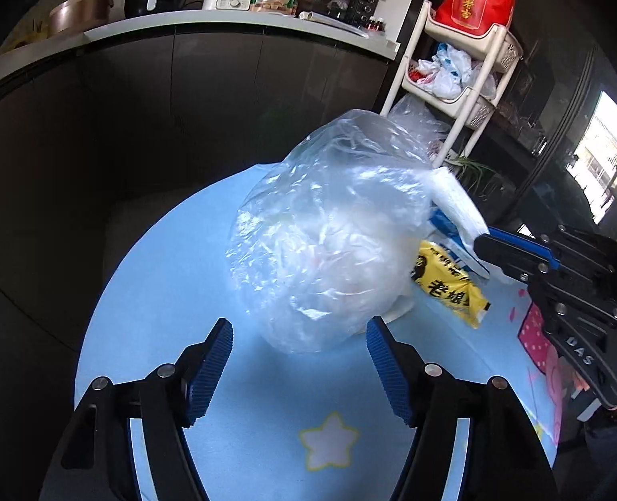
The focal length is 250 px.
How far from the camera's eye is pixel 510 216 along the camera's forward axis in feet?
2.429

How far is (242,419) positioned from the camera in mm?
113

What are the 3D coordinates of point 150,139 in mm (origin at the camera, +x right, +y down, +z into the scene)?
(-566, -409, 690)

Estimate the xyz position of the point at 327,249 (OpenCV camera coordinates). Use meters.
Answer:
(0.010, 0.000, 0.131)

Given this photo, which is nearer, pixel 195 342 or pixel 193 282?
pixel 195 342

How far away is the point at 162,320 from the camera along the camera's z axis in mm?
137

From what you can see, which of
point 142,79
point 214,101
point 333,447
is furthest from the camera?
point 214,101

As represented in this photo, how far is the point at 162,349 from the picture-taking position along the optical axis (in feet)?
0.411

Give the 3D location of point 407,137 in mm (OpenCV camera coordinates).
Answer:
(75, -85, 161)

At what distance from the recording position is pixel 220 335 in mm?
97

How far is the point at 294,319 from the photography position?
13.6 cm

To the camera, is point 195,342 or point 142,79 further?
point 142,79

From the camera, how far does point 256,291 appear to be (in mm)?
147

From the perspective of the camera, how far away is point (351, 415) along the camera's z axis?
130 mm

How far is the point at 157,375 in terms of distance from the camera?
6.4cm

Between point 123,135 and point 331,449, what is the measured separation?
0.984 meters

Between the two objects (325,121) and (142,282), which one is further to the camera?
(325,121)

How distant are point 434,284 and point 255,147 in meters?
0.959

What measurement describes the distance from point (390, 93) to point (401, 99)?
68mm

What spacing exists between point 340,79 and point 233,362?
43.72 inches

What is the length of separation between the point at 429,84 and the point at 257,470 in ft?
3.276

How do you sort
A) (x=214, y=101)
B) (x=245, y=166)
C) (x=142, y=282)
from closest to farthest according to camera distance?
1. (x=142, y=282)
2. (x=214, y=101)
3. (x=245, y=166)

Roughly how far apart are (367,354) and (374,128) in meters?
0.165
